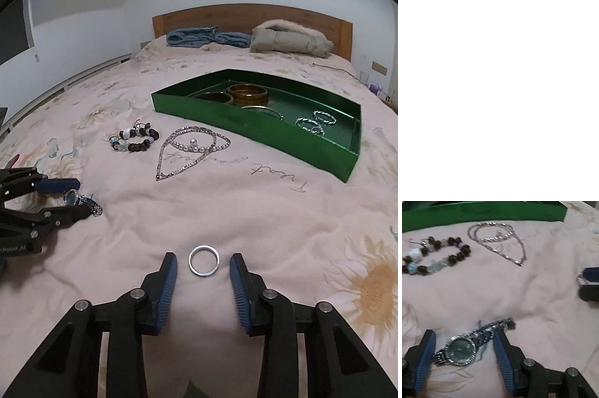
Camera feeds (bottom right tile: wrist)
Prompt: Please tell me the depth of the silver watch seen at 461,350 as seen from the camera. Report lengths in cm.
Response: 10.5 cm

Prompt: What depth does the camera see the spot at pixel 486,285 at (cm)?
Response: 14.3 cm

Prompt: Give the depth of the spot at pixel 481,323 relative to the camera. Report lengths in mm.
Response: 121 mm

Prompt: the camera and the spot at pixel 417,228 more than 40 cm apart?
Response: nope

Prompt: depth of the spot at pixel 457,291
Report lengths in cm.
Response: 13.4 cm

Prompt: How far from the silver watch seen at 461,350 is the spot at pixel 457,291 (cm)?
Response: 5.5 cm

